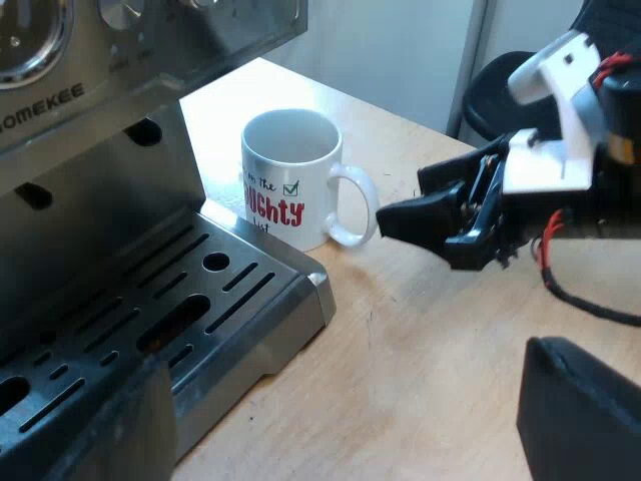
The espresso machine near [91, 199] is at a depth of 15 inches.
Of the pair the mug near [290, 181] and point [61, 242], the one farther out is the mug near [290, 181].
Between point [598, 22] and point [53, 467], the one that lies farther from the camera is point [598, 22].
distance from the mug near [290, 181] to the espresso machine near [91, 199] is roughly 6 inches
From the lens, point [43, 156] is about 9 inches away.
Taking depth into account, point [43, 156] and point [438, 419] are 12 inches apart.
Measured from the camera, the closer of point [542, 437] and point [438, 419] is point [542, 437].
